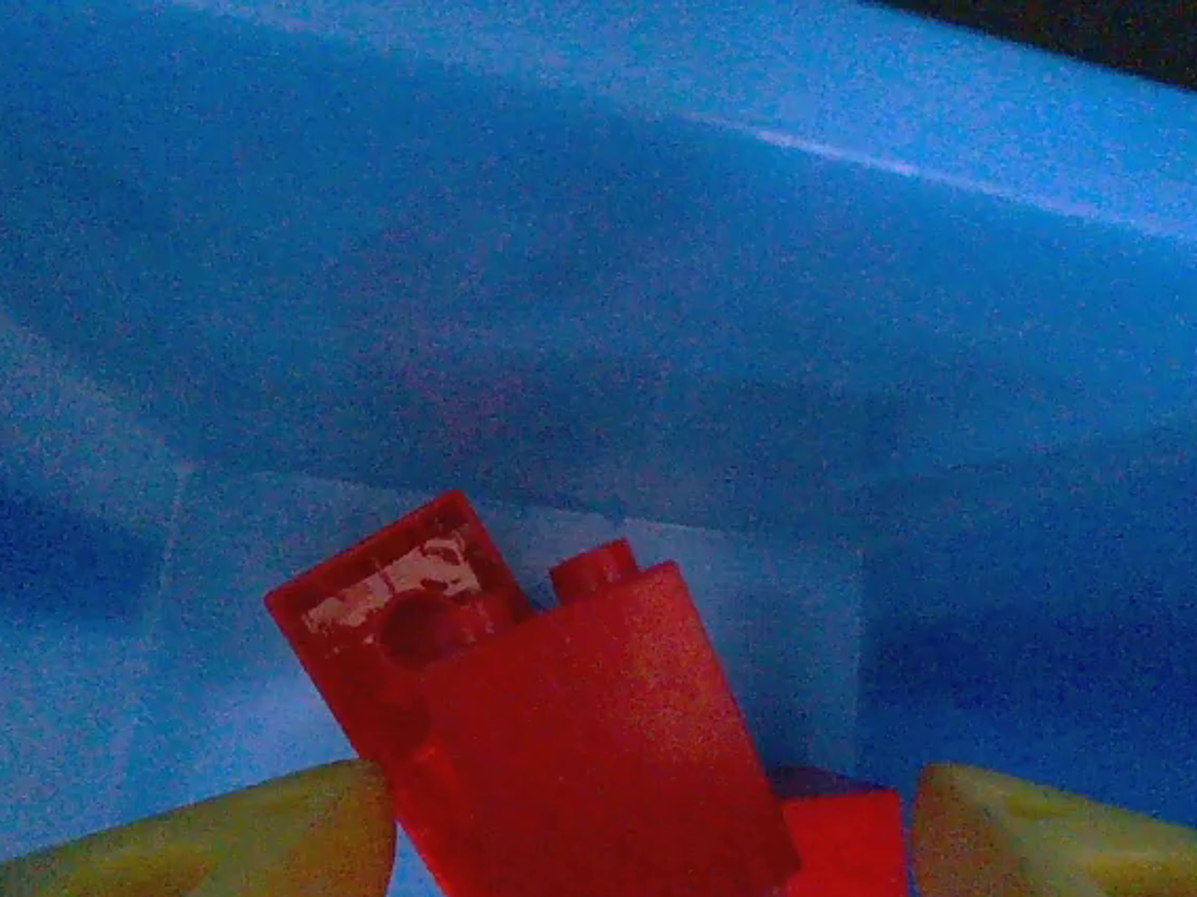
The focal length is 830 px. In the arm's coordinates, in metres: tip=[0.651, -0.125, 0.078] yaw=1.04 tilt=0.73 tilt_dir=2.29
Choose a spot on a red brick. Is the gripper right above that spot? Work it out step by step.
Red brick: pixel (564, 741)
Going straight down, the gripper lands at: (648, 807)
Offset right in the image ≈ -0.010 m
Offset up in the image ≈ 0.007 m
Image right, in the arm's axes = (cos(yaw), sin(yaw)) = (cos(1.04), sin(1.04)) = (0.506, 0.862)
Image up, in the arm's axes = (-sin(yaw), cos(yaw)) = (-0.862, 0.506)
Move = offset right × image right + offset up × image up = -0.010 × (0.506, 0.862) + 0.007 × (-0.862, 0.506) = (-0.011, -0.005) m
Goal = tip + move = (0.651, -0.125) + (-0.011, -0.005) = (0.640, -0.130) m
Length of the move = √((-0.011)² + (-0.005)²) = 0.012 m
Lined up (within 0.02 m)? 0.012 < 0.02, so yes
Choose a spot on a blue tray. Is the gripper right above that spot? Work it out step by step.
Blue tray: pixel (596, 277)
Going straight down, the gripper lands at: (648, 807)
Offset right in the image ≈ -0.014 m
Offset up in the image ≈ 0.047 m
Image right, in the arm's axes = (cos(yaw), sin(yaw)) = (cos(1.04), sin(1.04)) = (0.506, 0.862)
Image up, in the arm's axes = (-sin(yaw), cos(yaw)) = (-0.862, 0.506)
Move = offset right × image right + offset up × image up = -0.014 × (0.506, 0.862) + 0.047 × (-0.862, 0.506) = (-0.048, 0.012) m
Goal = tip + move = (0.651, -0.125) + (-0.048, 0.012) = (0.603, -0.113) m
Length of the move = √((-0.048)² + 0.012²) = 0.049 m
Lined up (within 0.02 m)? 0.049 ≥ 0.02, so no
